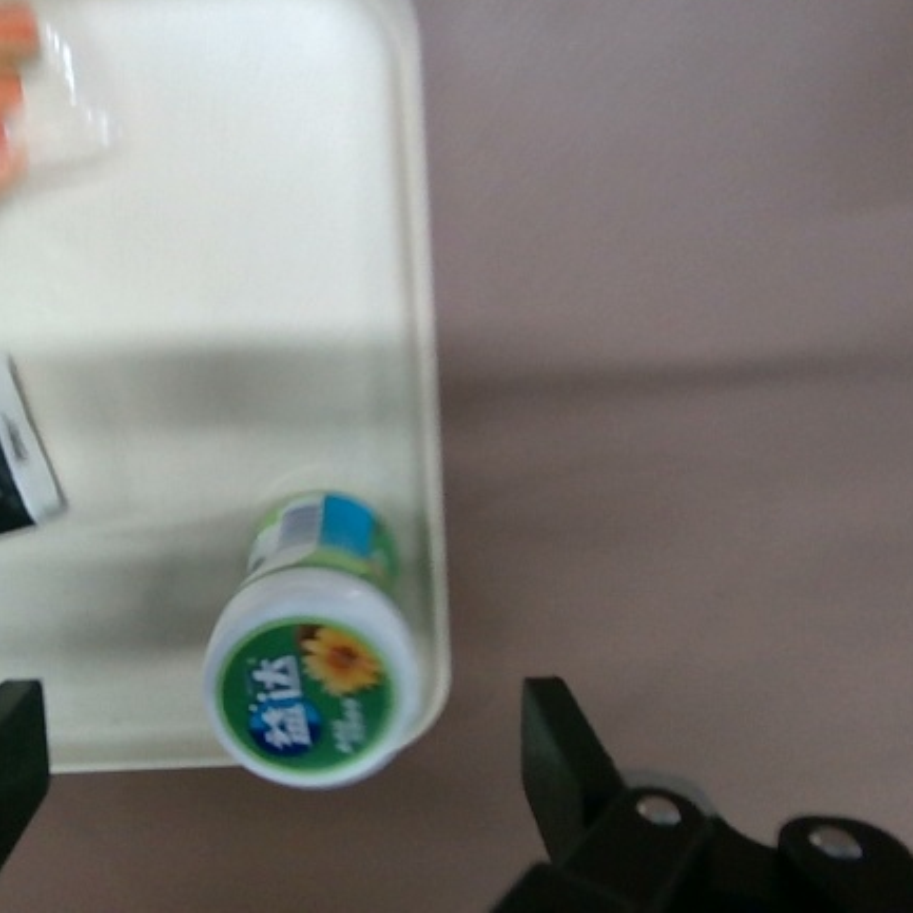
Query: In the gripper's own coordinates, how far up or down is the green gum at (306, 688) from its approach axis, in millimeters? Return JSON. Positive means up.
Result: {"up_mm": -22}
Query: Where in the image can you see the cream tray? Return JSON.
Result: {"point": [186, 178]}
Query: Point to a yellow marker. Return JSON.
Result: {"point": null}
